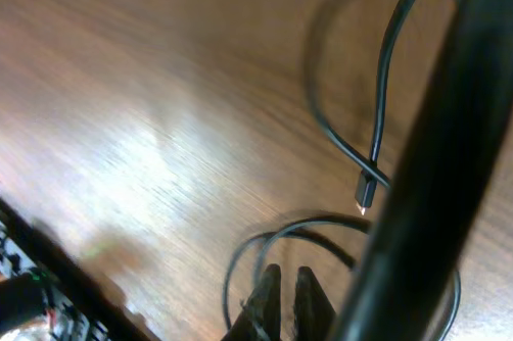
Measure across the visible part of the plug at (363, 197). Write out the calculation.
Physical size ≈ 3.2 cm
Edges: (360, 212), (369, 173)
Apparent size = √((369 - 360)² + (212 - 173)²) = 40 px
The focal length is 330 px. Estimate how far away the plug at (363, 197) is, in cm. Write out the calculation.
Depth = focal length · physical size / apparent size = 330 · 3.2 / 40 = 26.4 cm
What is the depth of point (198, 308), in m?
0.35
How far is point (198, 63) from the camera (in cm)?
31.3
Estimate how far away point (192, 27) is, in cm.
31.0
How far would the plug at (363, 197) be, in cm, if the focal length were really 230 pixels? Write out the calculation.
Depth = focal length · physical size / apparent size = 230 · 3.2 / 40 = 18.4 cm
